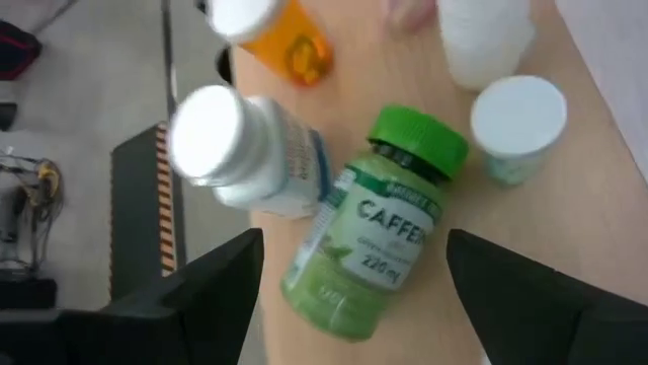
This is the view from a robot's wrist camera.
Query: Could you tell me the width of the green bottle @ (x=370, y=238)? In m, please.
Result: I'd put it at 0.044 metres.
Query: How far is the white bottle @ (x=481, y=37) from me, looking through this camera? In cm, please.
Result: Somewhere near 12.6 centimetres.
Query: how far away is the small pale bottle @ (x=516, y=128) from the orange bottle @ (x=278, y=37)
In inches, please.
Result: It comes to 4.9 inches.
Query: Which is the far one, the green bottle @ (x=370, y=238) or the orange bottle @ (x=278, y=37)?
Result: The orange bottle is more distant.
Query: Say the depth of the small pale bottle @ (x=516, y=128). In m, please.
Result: Somewhere near 0.101 metres.
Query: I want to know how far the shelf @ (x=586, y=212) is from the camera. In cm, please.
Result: Close to 13.8 centimetres.
